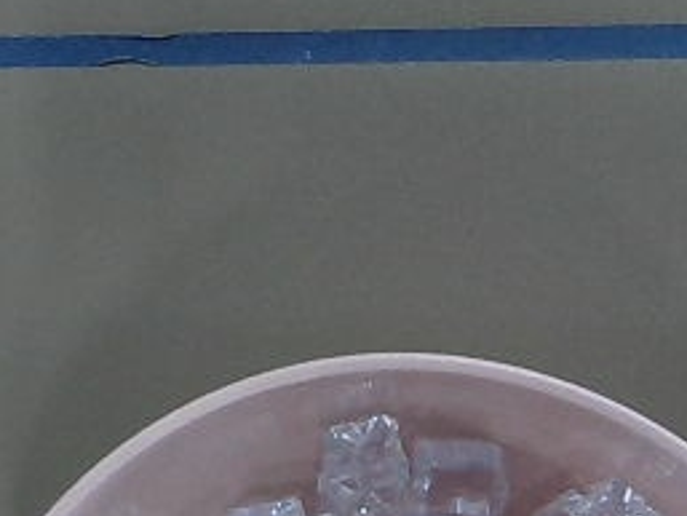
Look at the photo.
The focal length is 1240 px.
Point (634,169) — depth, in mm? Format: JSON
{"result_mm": 358}
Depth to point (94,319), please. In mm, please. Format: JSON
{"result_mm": 368}
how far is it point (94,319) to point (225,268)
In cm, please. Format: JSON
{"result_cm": 4.2}
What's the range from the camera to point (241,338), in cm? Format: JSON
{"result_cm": 36.4}
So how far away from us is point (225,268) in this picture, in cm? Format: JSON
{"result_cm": 36.6}
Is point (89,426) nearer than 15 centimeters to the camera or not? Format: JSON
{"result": false}
